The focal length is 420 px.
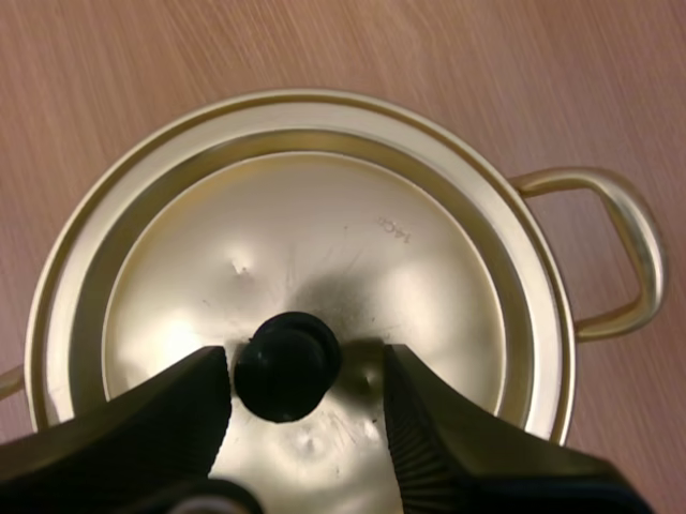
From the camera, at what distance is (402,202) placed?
0.453ft

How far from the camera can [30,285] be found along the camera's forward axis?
0.202m

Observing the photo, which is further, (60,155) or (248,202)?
(60,155)

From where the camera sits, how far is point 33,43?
0.674 ft

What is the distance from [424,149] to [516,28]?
119mm

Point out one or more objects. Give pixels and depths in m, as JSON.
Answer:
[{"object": "lid", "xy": [323, 225], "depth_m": 0.137}]

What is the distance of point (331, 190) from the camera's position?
139 millimetres

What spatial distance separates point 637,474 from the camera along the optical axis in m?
0.197

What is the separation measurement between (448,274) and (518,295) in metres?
0.023

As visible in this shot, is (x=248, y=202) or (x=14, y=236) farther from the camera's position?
(x=14, y=236)

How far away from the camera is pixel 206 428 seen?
0.353 feet

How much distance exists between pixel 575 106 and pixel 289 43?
14.4 cm

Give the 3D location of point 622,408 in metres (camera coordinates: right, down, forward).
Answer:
(0.130, 0.073, 0.198)

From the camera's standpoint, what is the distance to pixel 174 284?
5.49 inches

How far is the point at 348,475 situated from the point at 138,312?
8.8cm

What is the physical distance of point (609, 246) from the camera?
0.201m

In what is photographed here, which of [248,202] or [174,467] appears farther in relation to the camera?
[248,202]

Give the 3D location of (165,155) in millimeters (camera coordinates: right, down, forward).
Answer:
(-61, -33, 137)
